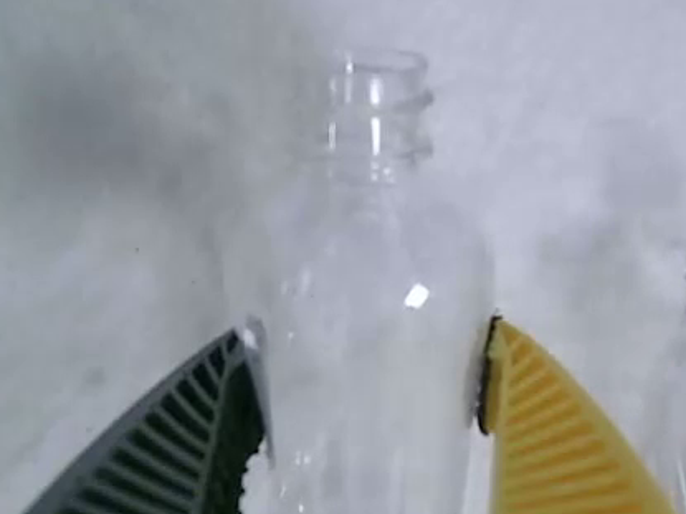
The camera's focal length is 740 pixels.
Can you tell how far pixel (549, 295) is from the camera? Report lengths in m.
Around 0.167 m.
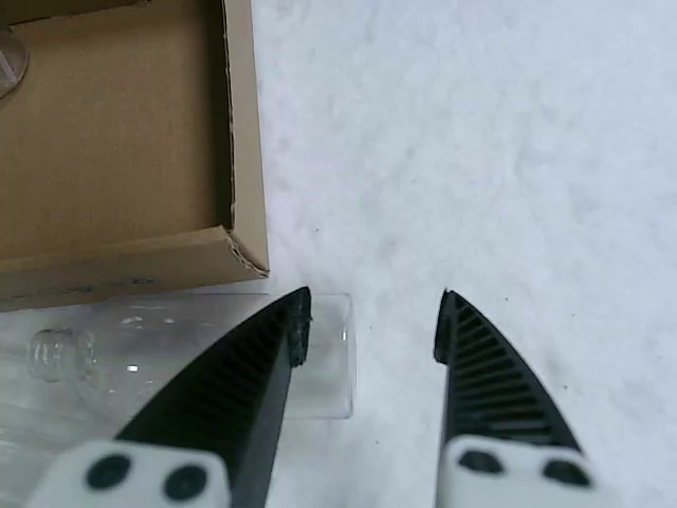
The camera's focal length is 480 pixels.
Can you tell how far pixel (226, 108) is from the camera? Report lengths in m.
Around 0.219 m.
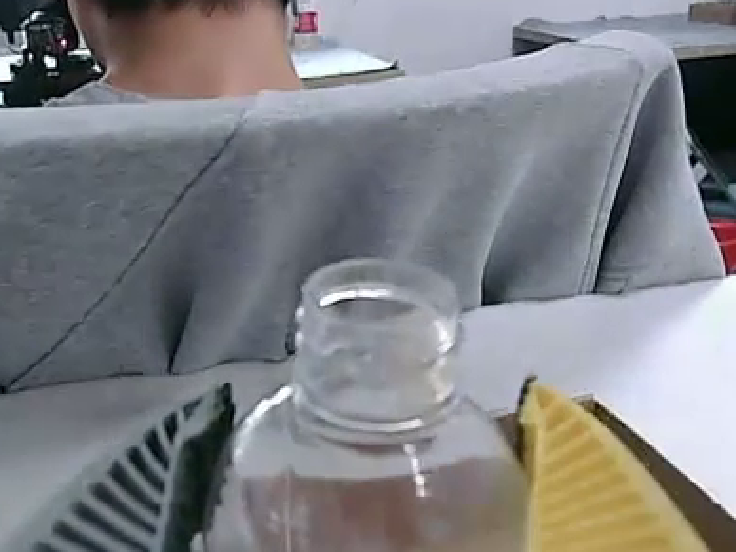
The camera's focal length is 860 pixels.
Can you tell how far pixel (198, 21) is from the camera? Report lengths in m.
Around 0.488 m.
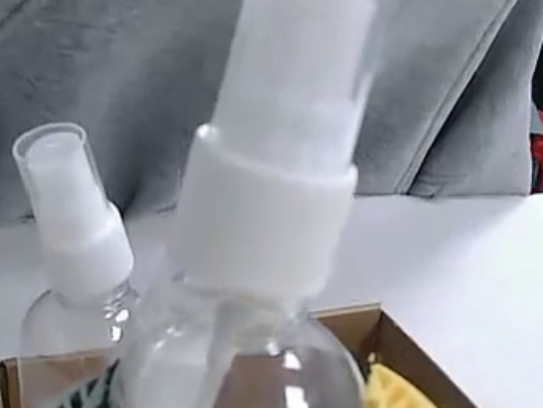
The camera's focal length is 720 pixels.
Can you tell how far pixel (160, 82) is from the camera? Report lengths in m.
Around 0.320 m.
